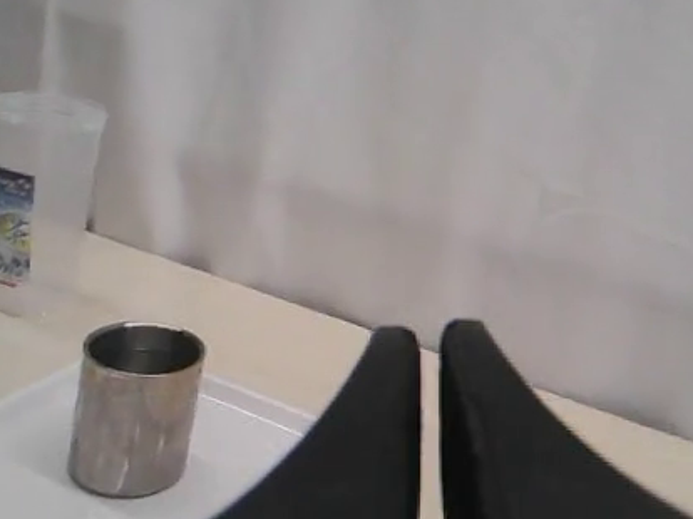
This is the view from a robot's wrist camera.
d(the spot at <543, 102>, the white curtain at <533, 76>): 2.4cm.
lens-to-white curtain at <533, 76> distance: 68.5cm.
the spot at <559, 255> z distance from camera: 71.9cm.
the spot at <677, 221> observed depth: 67.2cm.
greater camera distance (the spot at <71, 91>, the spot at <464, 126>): The spot at <71, 91>.
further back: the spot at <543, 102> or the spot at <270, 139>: The spot at <270, 139>.
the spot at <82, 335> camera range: 69.2cm.
